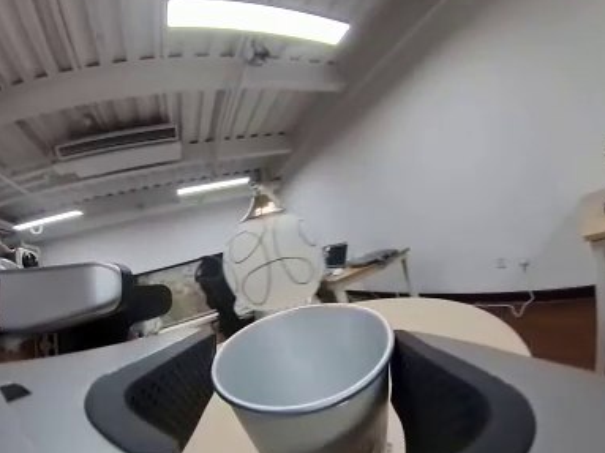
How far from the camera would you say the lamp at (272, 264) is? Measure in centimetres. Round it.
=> 25 cm.
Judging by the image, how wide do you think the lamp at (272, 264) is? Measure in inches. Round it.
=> 4 in.
